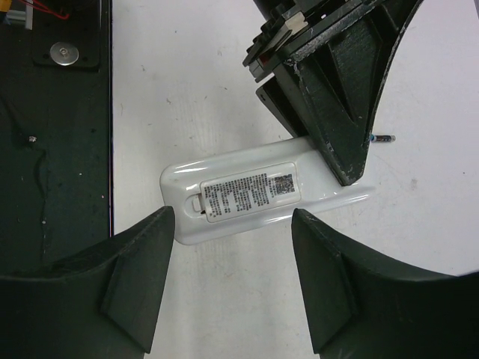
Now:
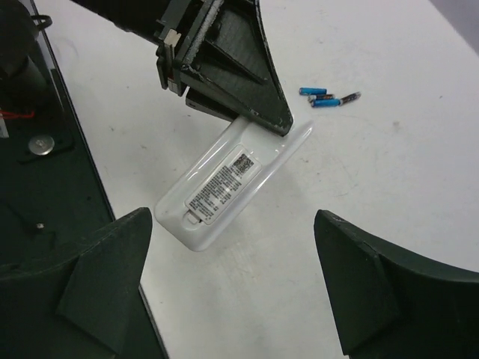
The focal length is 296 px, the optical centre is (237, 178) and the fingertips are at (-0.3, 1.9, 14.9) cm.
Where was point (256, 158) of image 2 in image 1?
[300, 188]
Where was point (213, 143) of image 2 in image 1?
[264, 146]
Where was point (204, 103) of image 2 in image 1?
[277, 102]
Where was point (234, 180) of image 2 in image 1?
[264, 195]
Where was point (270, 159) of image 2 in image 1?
[313, 198]
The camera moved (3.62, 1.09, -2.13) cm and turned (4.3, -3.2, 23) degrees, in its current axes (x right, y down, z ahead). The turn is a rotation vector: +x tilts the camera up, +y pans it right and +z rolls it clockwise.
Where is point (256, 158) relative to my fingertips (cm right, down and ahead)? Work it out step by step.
Match in image 1: (300, 188)
Lens distortion: small
With the camera's turn undone = (300, 188) rotated by (-4.3, 3.2, -23) degrees = (321, 181)
Shift in x = 321 - 256 = 65 px
Pixels from centre = 321 - 237 = 84 px
Depth = (focal length * move right - pixels from centre * move ahead) / shift = (296 * 3.62 - 84 * (-2.13)) / 65 = (1071.52 - (-178.92)) / 65 = 1250.44 / 65 = 19.2 cm
Right of the camera = (x - centre x) * depth / focal length = (256 - 237) * 19.2 / 296 = 1.2 cm
Down from the camera = (y - centre y) * depth / focal length = (158 - 178) * 19.2 / 296 = -1.3 cm
From the fingertips = (right, down, depth) - fingertips = (1.2, -1.3, 19.2) - (-0.3, 1.9, 14.9) = (1.5, -3.2, 4.3) cm
Between the fingers? no
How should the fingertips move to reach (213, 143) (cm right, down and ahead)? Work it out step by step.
Match in image 1: (264, 146)
Lens distortion: small
With the camera's turn undone = (264, 146) rotated by (-4.3, 3.2, -23) degrees = (270, 156)
Shift in x = 270 - 213 = 57 px
Pixels from centre = 270 - 237 = 33 px
Depth = (focal length * move right - pixels from centre * move ahead) / shift = (296 * 3.62 - 33 * (-2.13)) / 57 = (1071.52 - (-70.29)) / 57 = 1141.81 / 57 = 20.0 cm
Right of the camera = (x - centre x) * depth / focal length = (213 - 237) * 20.0 / 296 = -1.6 cm
Down from the camera = (y - centre y) * depth / focal length = (143 - 178) * 20.0 / 296 = -2.4 cm
From the fingertips = (right, down, depth) - fingertips = (-1.6, -2.4, 20.0) - (-0.3, 1.9, 14.9) = (-1.3, -4.3, 5.1) cm
Between the fingers? no
